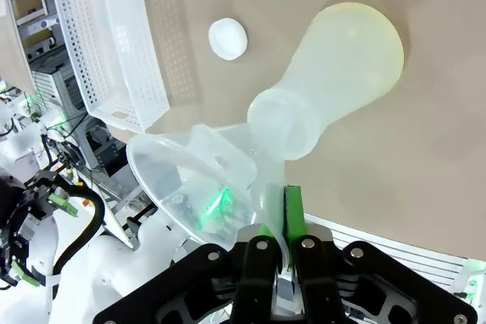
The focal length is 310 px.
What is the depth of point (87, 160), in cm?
146.6
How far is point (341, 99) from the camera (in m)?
0.210
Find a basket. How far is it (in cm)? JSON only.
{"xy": [106, 78], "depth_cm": 58.5}
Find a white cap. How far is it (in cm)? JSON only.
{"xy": [226, 33], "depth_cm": 37.4}
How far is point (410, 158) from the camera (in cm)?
33.4
